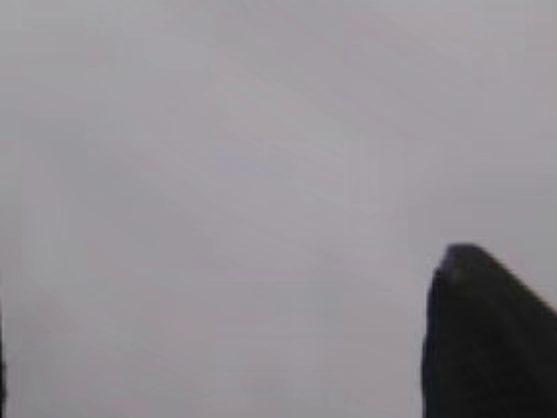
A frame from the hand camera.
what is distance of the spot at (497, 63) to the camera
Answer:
31.9 centimetres.
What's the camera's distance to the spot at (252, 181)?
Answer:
32.1 centimetres.
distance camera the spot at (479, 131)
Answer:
32.4 centimetres.
